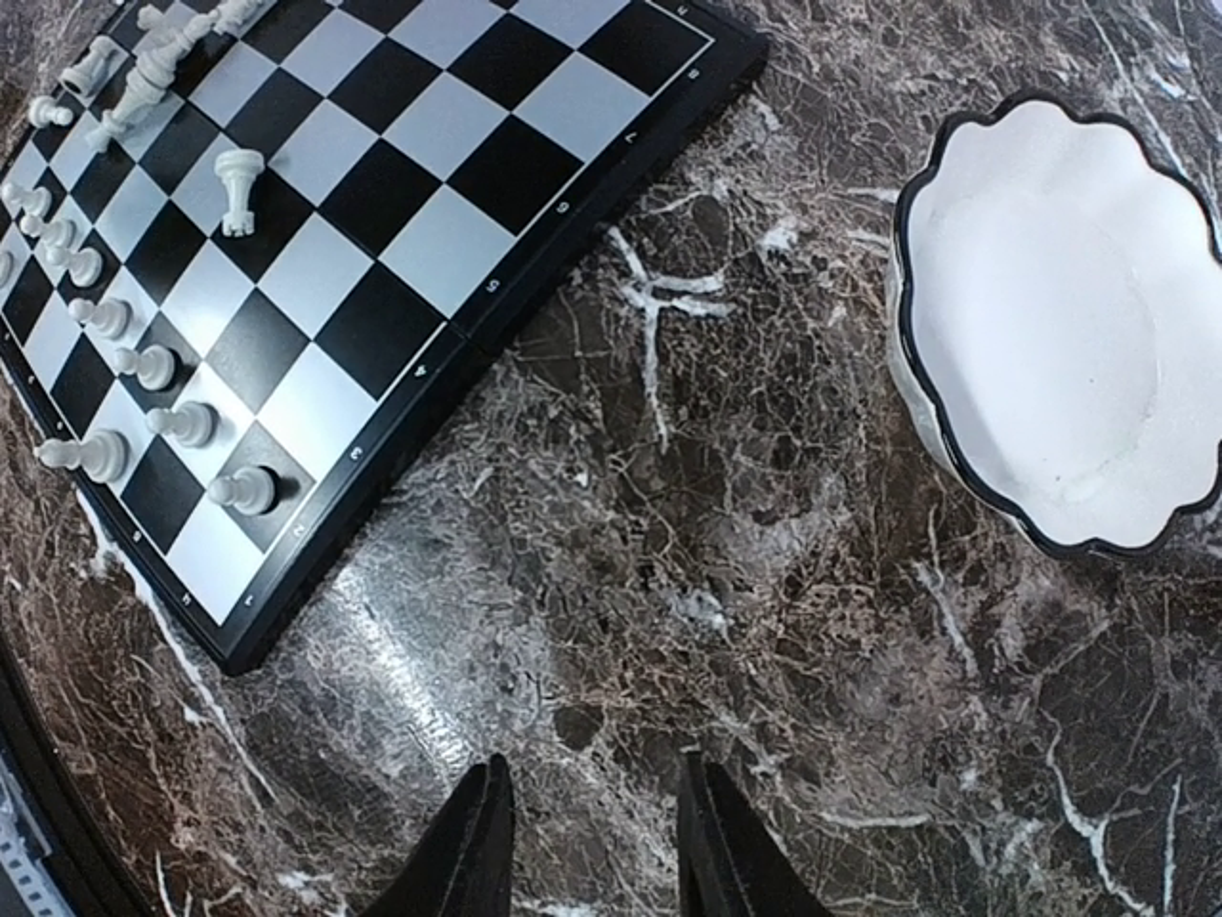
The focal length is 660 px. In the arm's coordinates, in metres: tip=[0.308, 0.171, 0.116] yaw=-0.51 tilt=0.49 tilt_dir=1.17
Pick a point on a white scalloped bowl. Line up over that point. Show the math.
White scalloped bowl: pixel (1058, 272)
Going straight down, the gripper lands at: (617, 642)
Offset right in the picture ≈ 0.154 m
Offset up in the picture ≈ 0.118 m
Picture right, in the arm's axes = (cos(yaw), sin(yaw)) = (cos(-0.51), sin(-0.51)) = (0.873, -0.488)
Picture up, in the arm's axes = (-sin(yaw), cos(yaw)) = (0.488, 0.873)
Move = offset right * picture right + offset up * picture up = 0.154 * (0.873, -0.488) + 0.118 * (0.488, 0.873) = (0.192, 0.028) m
New position = tip + move = (0.308, 0.171) + (0.192, 0.028) = (0.500, 0.199) m
Distance to move = sqrt(0.192^2 + 0.028^2) = 0.194 m
Lined up to begin with (within 0.02 m)? 0.194 >= 0.02, so no
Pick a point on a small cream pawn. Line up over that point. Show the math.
Small cream pawn: pixel (193, 421)
Going straight down, the gripper lands at: (617, 642)
Offset right in the picture ≈ -0.137 m
Offset up in the picture ≈ 0.069 m
Picture right, in the arm's axes = (cos(yaw), sin(yaw)) = (cos(-0.51), sin(-0.51)) = (0.873, -0.488)
Picture up, in the arm's axes = (-sin(yaw), cos(yaw)) = (0.488, 0.873)
Move = offset right * picture right + offset up * picture up = -0.137 * (0.873, -0.488) + 0.069 * (0.488, 0.873) = (-0.086, 0.127) m
New position = tip + move = (0.308, 0.171) + (-0.086, 0.127) = (0.222, 0.298) m
Distance to move = sqrt((-0.086)^2 + 0.127^2) = 0.153 m
Lined up to begin with (within 0.02 m)? 0.153 >= 0.02, so no
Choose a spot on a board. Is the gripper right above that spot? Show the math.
Board: pixel (447, 144)
Going straight down, the gripper lands at: (617, 642)
Offset right in the picture ≈ -0.052 m
Offset up in the picture ≈ 0.157 m
Picture right, in the arm's axes = (cos(yaw), sin(yaw)) = (cos(-0.51), sin(-0.51)) = (0.873, -0.488)
Picture up, in the arm's axes = (-sin(yaw), cos(yaw)) = (0.488, 0.873)
Move = offset right * picture right + offset up * picture up = -0.052 * (0.873, -0.488) + 0.157 * (0.488, 0.873) = (0.031, 0.162) m
New position = tip + move = (0.308, 0.171) + (0.031, 0.162) = (0.339, 0.333) m
Distance to move = sqrt(0.031^2 + 0.162^2) = 0.165 m
Lined up (within 0.02 m)? 0.165 >= 0.02, so no
